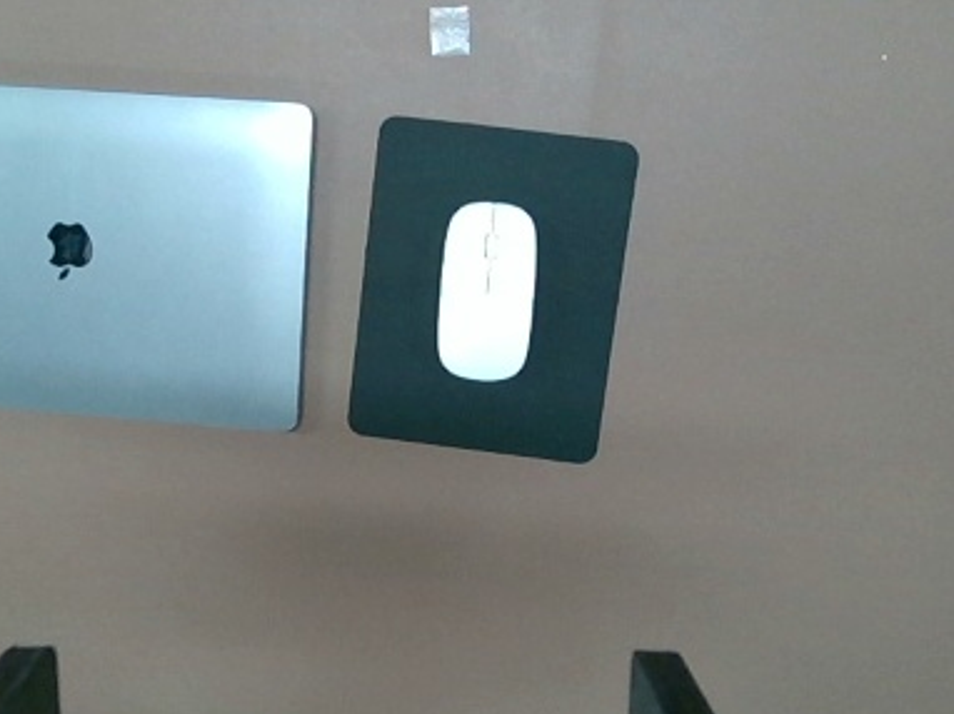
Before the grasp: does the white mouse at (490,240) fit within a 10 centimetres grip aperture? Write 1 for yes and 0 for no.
1
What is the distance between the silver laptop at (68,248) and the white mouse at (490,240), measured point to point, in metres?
roughly 0.272 metres
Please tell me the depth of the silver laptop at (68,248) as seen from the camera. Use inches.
roughly 24.6 inches
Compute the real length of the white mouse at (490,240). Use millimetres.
roughly 114 millimetres
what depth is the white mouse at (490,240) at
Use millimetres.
roughly 615 millimetres
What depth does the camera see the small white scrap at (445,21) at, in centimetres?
roughly 60.0 centimetres
